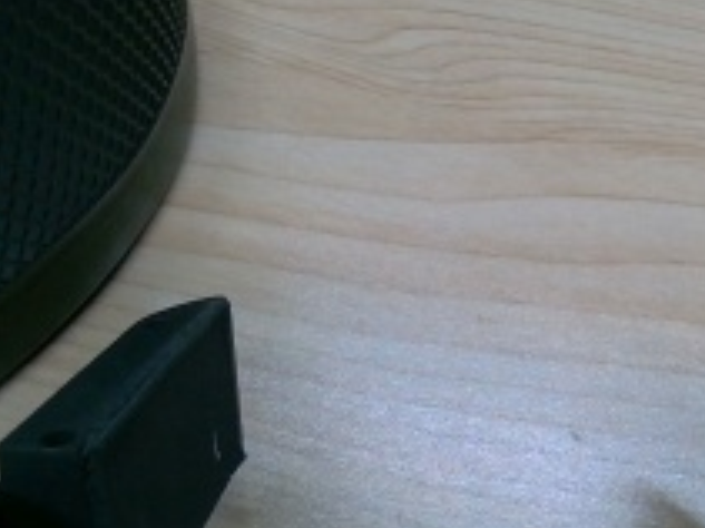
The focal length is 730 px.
distance camera the surface at (232, 526)
Answer in a sentence.
The camera depth at the surface at (232, 526) is 10.5 centimetres.
distance camera the surface at (382, 188)
Answer in a sentence.
The camera depth at the surface at (382, 188) is 14.3 centimetres.
distance camera the surface at (646, 322)
Answer in a sentence.
The camera depth at the surface at (646, 322) is 12.5 centimetres.
